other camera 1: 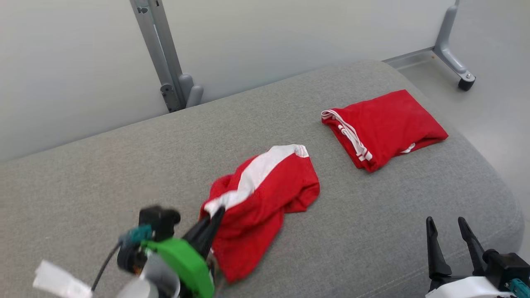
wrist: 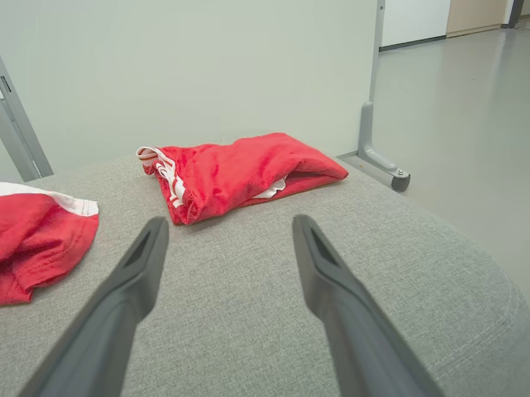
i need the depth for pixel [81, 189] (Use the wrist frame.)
The z-distance from the camera to pixel [81, 189] is 38.3cm.
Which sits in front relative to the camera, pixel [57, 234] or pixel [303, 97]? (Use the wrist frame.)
Depth-wise, of pixel [57, 234] and pixel [303, 97], the nearer is pixel [57, 234].
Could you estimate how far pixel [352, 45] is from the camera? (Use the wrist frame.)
Seen from the camera, pixel [352, 45] lies at a depth of 93.1cm.
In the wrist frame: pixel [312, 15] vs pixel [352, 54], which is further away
Between pixel [312, 15] and pixel [352, 54], the one lying at greater depth is pixel [352, 54].
